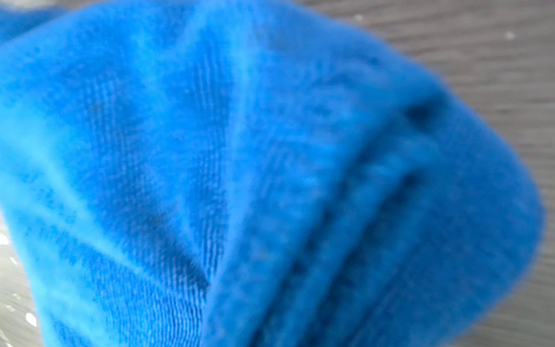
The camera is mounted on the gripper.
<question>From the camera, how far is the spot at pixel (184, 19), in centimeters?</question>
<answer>6.6</answer>
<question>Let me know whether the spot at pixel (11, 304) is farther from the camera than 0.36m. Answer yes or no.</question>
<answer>No.</answer>
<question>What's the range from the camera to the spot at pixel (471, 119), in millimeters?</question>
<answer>65</answer>
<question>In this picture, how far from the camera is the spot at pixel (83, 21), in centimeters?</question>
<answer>6.4</answer>
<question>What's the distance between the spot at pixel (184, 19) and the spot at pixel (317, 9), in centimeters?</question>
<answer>3.2</answer>
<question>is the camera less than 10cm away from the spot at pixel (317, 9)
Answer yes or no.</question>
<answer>Yes.</answer>
